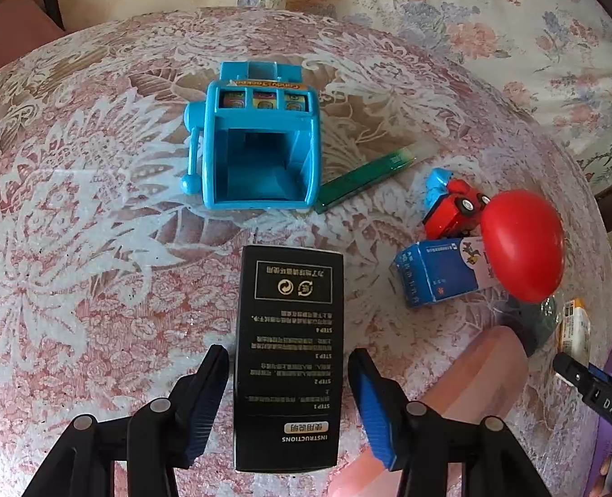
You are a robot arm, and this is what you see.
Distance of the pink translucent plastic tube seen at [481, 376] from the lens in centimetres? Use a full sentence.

The pink translucent plastic tube seen at [481, 376] has a depth from the camera of 11.4 centimetres.

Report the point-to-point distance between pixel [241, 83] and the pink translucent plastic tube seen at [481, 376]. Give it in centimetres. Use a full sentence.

The distance of pixel [241, 83] from the pink translucent plastic tube seen at [481, 376] is about 18.7 centimetres.

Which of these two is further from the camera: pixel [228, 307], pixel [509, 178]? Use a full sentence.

In terms of distance to the camera, between pixel [228, 307] and pixel [509, 178] the larger belongs to pixel [509, 178].

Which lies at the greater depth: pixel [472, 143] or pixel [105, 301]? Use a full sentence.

Ranking pixel [472, 143] and pixel [105, 301] by depth, the farther comes out as pixel [472, 143].

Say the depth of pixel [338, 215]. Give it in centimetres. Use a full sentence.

The estimated depth of pixel [338, 215] from the camera is 15.7 centimetres.

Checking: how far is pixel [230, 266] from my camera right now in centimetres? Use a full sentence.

Pixel [230, 266] is at a depth of 13.2 centimetres.

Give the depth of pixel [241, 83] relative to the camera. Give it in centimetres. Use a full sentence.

In this image, the depth of pixel [241, 83] is roughly 11.1 centimetres.

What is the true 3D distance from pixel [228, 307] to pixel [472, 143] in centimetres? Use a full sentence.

The distance from pixel [228, 307] to pixel [472, 143] is 26.3 centimetres.

